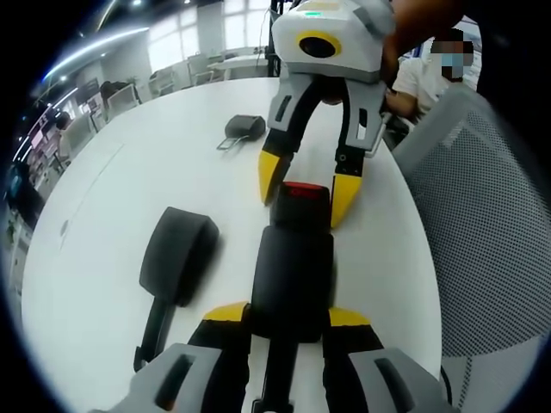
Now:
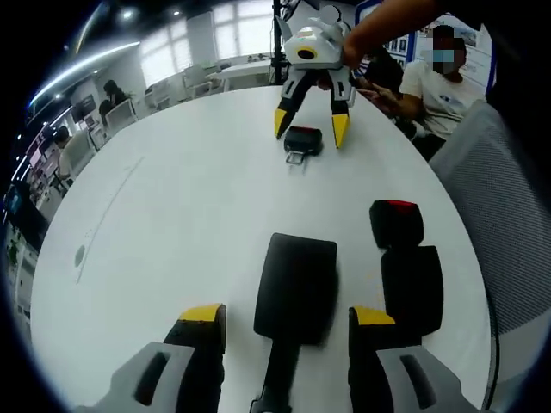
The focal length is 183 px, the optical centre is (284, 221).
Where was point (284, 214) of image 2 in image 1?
[200, 191]
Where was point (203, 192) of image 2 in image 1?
[152, 173]
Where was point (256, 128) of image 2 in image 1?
[217, 117]
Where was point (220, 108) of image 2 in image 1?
[199, 98]
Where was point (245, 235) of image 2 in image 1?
[166, 208]
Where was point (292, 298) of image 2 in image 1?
[163, 256]
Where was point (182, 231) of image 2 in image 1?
[129, 204]
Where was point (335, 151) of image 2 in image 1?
hidden
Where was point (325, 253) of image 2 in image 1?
[199, 222]
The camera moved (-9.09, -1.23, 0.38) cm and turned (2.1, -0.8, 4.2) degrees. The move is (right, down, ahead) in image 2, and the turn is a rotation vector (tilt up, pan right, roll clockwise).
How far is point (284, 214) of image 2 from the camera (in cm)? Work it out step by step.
In image 1: (200, 191)
Lens distortion: too large to triangulate
Depth ≈ 18.1 cm
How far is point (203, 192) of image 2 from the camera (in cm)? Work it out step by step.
In image 1: (152, 173)
Lens distortion: too large to triangulate
Depth ≈ 20.6 cm
